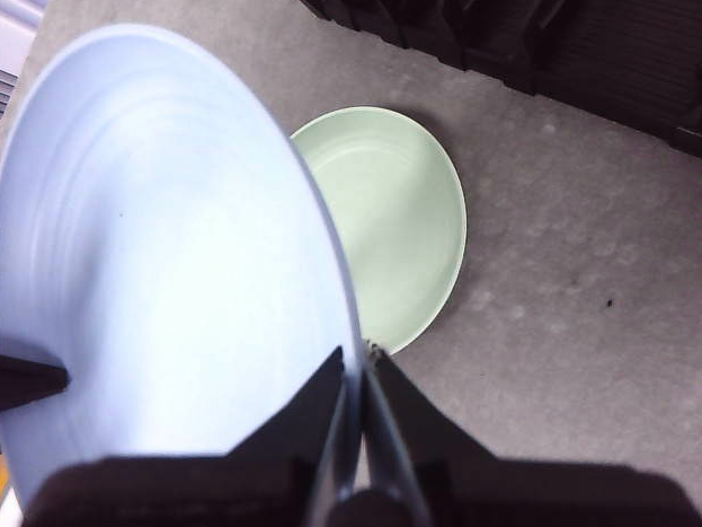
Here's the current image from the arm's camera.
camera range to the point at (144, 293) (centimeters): 20.3
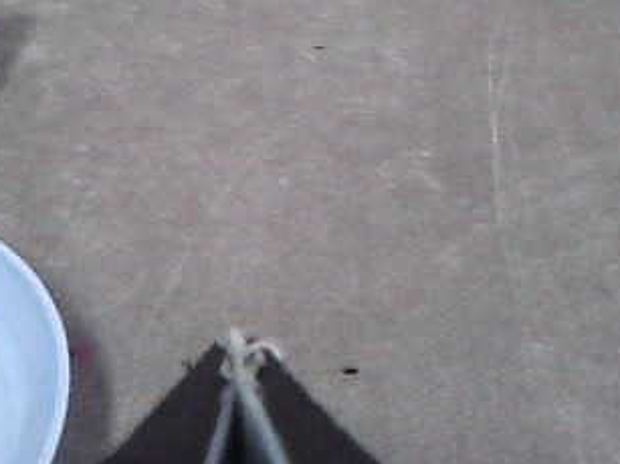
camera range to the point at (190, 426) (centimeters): 10.1
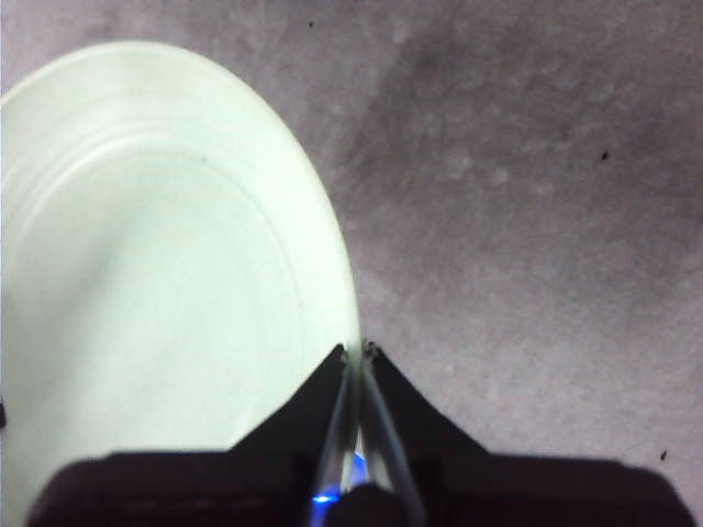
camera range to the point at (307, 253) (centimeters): 16.0
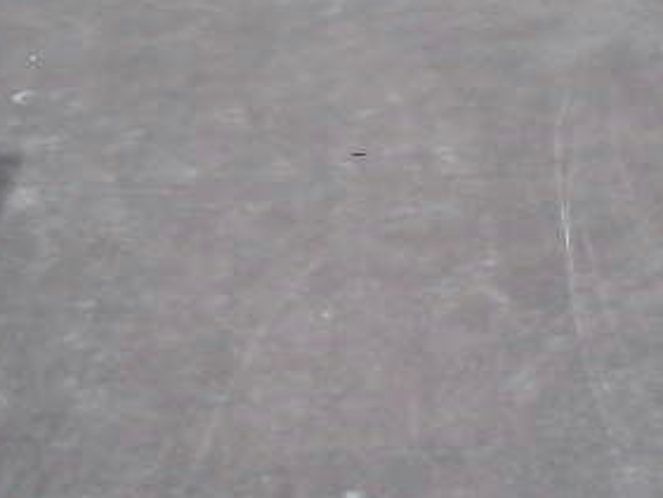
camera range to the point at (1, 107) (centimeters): 55.6
